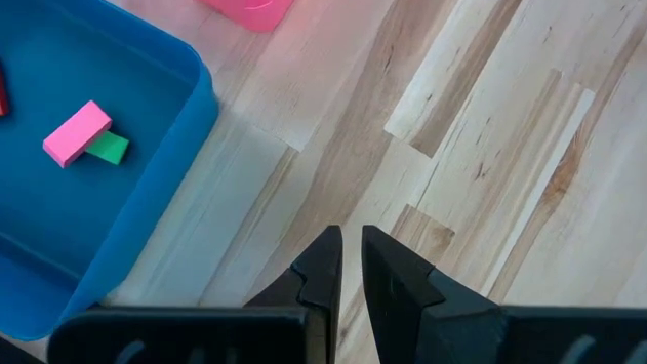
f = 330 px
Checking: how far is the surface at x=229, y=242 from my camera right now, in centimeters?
24.5 cm
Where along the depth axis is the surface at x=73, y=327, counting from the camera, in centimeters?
3.5 cm
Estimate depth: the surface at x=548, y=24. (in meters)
0.260 m
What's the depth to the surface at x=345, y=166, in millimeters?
251 mm
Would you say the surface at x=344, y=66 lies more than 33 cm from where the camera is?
No
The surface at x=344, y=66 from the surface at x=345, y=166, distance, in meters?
0.078 m
